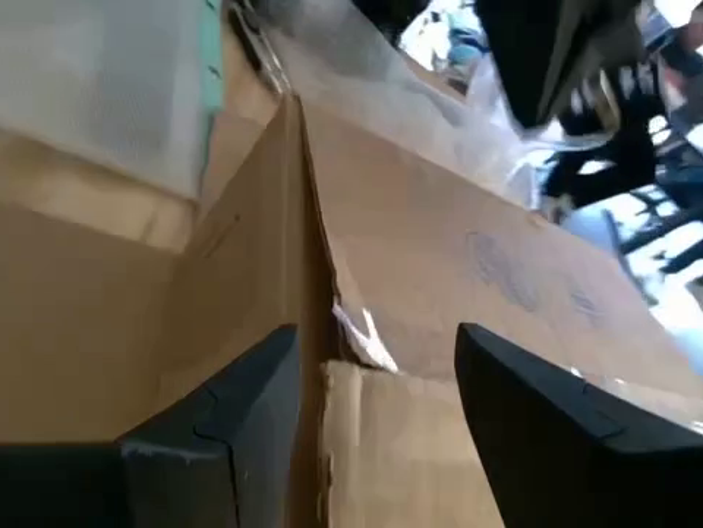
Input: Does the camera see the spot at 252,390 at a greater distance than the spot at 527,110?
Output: No.
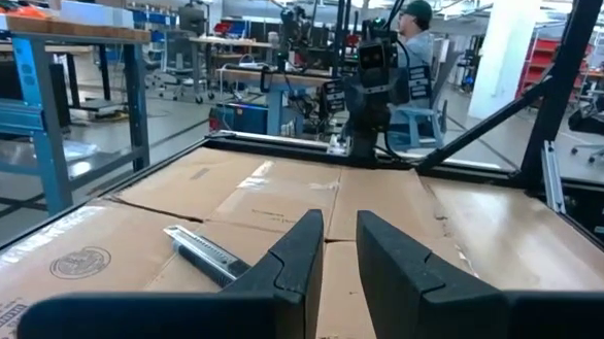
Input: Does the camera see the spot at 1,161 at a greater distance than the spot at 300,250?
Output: Yes.
